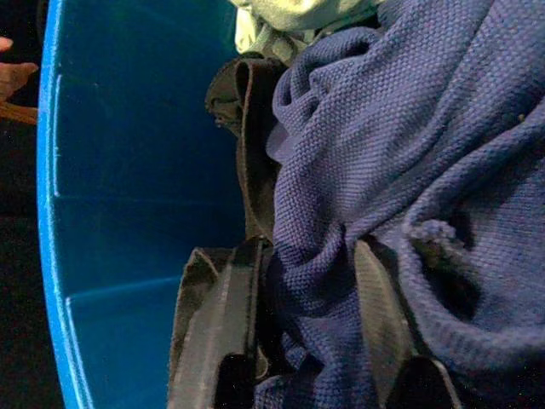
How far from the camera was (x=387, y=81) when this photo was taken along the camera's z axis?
3.44 inches

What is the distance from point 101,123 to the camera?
0.531ft

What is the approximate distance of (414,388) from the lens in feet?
0.215

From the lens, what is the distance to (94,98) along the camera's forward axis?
162mm

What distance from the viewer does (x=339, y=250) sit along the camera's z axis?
0.324ft

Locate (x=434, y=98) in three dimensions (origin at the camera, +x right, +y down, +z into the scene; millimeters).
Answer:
(39, -25, 83)

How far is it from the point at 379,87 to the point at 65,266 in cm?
13.1

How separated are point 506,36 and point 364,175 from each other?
0.139 ft

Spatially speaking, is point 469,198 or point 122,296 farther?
point 122,296

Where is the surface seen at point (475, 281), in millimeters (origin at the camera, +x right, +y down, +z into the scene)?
(46, 18, 77)

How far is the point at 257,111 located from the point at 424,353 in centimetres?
9.5

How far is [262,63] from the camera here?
123 millimetres

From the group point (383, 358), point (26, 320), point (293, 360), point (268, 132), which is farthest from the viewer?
point (26, 320)

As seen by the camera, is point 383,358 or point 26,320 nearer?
point 383,358

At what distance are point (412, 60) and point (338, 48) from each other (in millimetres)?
25

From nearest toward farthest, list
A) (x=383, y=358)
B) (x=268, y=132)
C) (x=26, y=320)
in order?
(x=383, y=358) < (x=268, y=132) < (x=26, y=320)

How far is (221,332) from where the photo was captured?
2.73 inches

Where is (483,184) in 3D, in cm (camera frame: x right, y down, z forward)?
(4.9, -0.4, 8.0)

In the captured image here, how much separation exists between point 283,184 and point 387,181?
0.028 m

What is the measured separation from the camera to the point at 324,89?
10.0 centimetres

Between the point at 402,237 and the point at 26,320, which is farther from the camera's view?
the point at 26,320

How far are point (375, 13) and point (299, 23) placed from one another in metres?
0.030

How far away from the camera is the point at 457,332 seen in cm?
6.6
